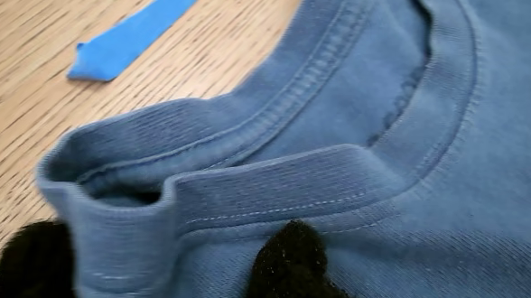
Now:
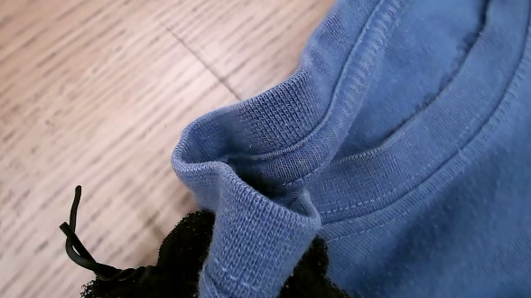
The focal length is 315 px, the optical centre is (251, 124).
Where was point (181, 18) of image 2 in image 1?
[123, 106]
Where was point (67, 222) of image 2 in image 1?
moved
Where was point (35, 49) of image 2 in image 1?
out of view
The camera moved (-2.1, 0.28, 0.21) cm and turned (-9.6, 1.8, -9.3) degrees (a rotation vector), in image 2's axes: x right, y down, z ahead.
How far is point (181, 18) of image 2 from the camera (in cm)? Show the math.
In image 1: (123, 106)
Lens distortion: small
With the camera's turn undone = (123, 106) rotated by (9.6, -1.8, 9.3) degrees = (116, 29)
Parallax in x = 116 - 181 = -65 px
Pixels from centre = 116 - 251 = -135 px
Depth = (focal length · move right - pixels from centre · move ahead) / parallax = (315 · (-2.1) - (-135) · 0.21) / (-65) = (-661.5 - (-28.35)) / (-65) = -633.15 / (-65) = 9.7 cm
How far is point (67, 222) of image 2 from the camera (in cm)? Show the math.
In image 1: it moved, so can't triangulate
Depth ≈ 8.0 cm
